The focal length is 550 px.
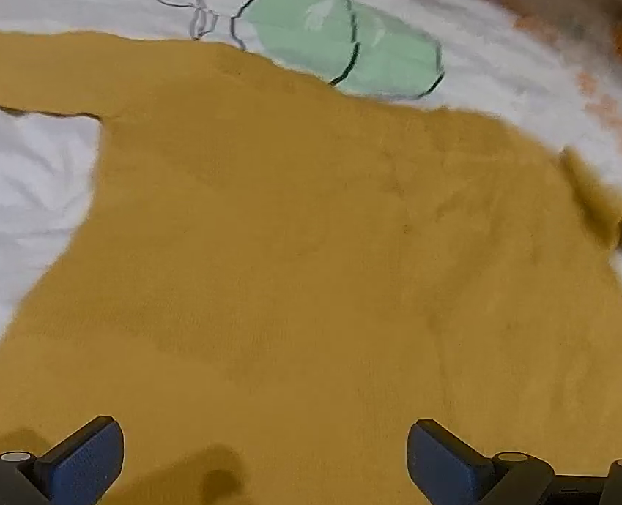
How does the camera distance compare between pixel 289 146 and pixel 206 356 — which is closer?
pixel 206 356

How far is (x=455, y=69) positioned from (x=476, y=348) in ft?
1.35

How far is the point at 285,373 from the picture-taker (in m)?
0.23

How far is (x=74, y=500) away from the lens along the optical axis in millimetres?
97

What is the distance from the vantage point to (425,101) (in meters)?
0.53

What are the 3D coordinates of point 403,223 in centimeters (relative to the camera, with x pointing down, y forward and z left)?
(-1.9, 35.3, -6.0)

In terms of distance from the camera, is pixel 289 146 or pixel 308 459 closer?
pixel 308 459

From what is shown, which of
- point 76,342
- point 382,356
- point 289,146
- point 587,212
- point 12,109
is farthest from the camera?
point 587,212

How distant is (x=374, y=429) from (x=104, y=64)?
12.99 inches

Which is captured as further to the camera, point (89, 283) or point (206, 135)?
point (206, 135)

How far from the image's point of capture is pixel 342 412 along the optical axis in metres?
0.23

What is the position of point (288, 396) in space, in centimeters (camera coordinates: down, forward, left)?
(6.1, 22.6, 0.9)

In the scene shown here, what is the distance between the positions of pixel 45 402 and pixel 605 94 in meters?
0.86

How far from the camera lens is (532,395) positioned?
0.27 meters

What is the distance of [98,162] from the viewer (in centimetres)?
30.4

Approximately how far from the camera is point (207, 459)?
191 millimetres

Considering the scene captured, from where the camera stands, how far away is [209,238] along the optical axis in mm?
284

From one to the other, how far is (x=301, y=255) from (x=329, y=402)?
0.09 metres

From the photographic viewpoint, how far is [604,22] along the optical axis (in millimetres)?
1199

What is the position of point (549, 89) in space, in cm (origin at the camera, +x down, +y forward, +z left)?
(-22.5, 67.1, -32.6)

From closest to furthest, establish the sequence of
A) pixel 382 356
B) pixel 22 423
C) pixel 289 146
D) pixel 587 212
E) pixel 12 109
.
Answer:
pixel 22 423 → pixel 382 356 → pixel 12 109 → pixel 289 146 → pixel 587 212

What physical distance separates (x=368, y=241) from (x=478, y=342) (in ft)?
0.29

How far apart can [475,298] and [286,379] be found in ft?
0.46
